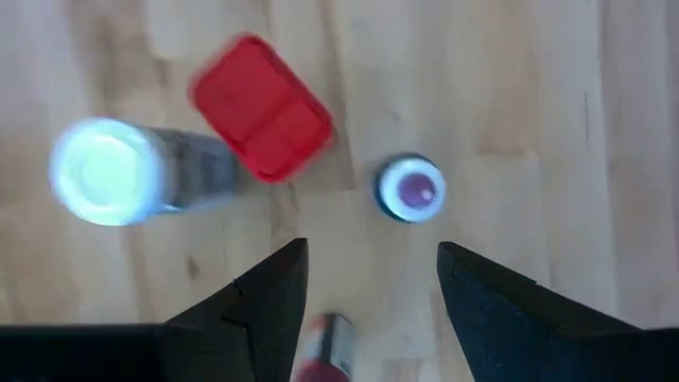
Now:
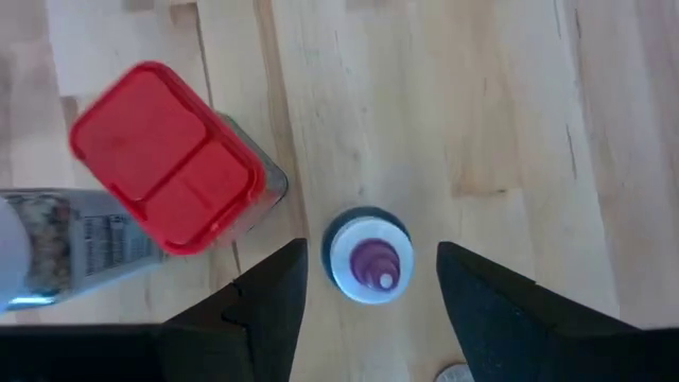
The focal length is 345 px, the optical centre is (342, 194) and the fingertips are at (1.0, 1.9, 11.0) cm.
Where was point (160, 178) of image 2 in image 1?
[255, 125]
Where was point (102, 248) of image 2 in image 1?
[201, 178]
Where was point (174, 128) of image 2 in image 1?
[268, 88]
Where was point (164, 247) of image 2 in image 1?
[258, 176]
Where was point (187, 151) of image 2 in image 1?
[276, 105]
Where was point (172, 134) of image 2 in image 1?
[267, 92]
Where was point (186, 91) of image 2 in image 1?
[279, 60]
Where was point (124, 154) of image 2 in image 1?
[231, 107]
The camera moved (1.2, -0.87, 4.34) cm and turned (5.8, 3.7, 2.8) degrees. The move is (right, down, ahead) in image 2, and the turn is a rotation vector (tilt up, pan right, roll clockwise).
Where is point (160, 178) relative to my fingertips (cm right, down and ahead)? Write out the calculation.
In image 1: (255, 125)
Lens distortion: small
Without the rotation = (255, 125) rotated by (-5.8, -3.7, -2.8) degrees = (230, 165)
Shift in x = 230 - 160 = 70 px
Pixels from centre = 230 - 342 = -112 px
Depth = (focal length · move right - pixels from centre · move ahead) / shift = (345 · 1.2 - (-112) · 4.34) / 70 = (414 - (-486.08)) / 70 = 900.08 / 70 = 12.9 cm
Right of the camera = (x - centre x) · depth / focal length = (160 - 342) · 12.9 / 345 = -6.8 cm
Down from the camera = (y - centre y) · depth / focal length = (178 - 194) · 12.9 / 345 = -0.6 cm
From the fingertips = (right, down, depth) - fingertips = (-6.8, -0.6, 12.9) - (1.0, 1.9, 11.0) = (-7.8, -2.5, 1.9) cm
Between the fingers? no
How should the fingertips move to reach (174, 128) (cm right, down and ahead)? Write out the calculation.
In image 1: (268, 88)
Lens distortion: small
Without the rotation = (268, 88) rotated by (-5.8, -3.7, -2.8) degrees = (242, 128)
Shift in x = 242 - 174 = 68 px
Pixels from centre = 242 - 342 = -100 px
Depth = (focal length · move right - pixels from centre · move ahead) / shift = (345 · 1.2 - (-100) · 4.34) / 68 = (414 - (-434)) / 68 = 848 / 68 = 12.5 cm
Right of the camera = (x - centre x) · depth / focal length = (174 - 342) · 12.5 / 345 = -6.1 cm
Down from the camera = (y - centre y) · depth / focal length = (128 - 194) · 12.5 / 345 = -2.4 cm
From the fingertips = (right, down, depth) - fingertips = (-6.1, -2.4, 12.5) - (1.0, 1.9, 11.0) = (-7.1, -4.3, 1.5) cm
Between the fingers? no
